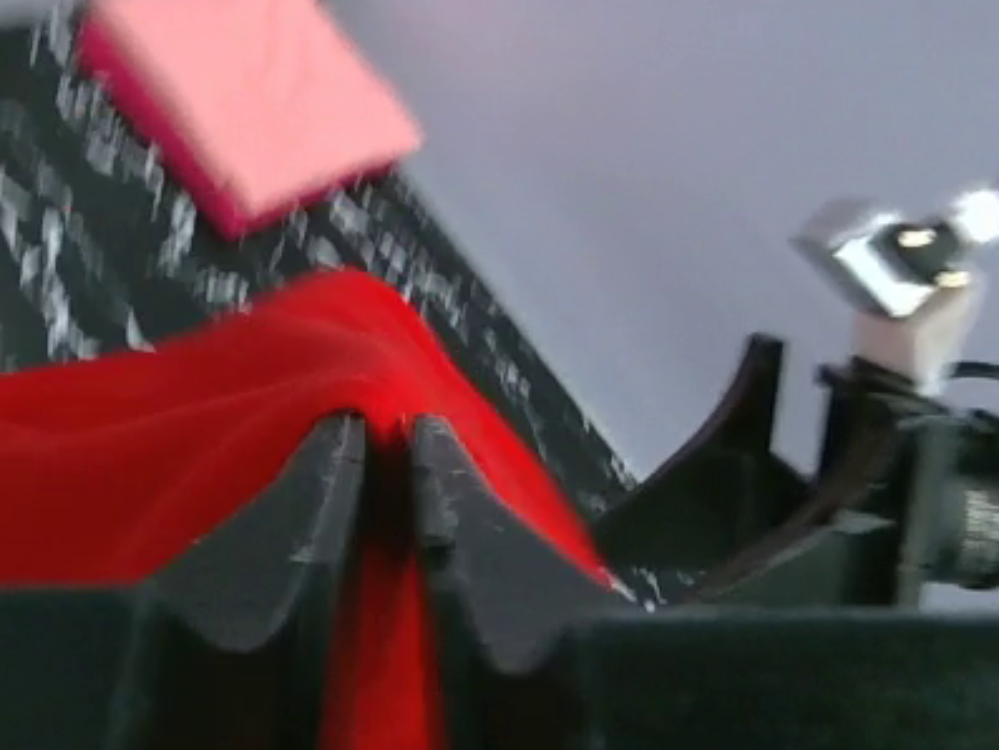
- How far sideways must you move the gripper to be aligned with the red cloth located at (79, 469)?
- left: 4.5cm
